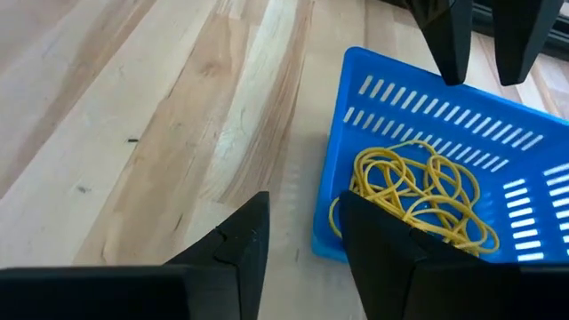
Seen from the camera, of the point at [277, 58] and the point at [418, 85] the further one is the point at [277, 58].
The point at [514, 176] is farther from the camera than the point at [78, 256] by 6 cm.
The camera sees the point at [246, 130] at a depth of 19 cm.
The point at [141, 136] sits 17 cm from the camera.
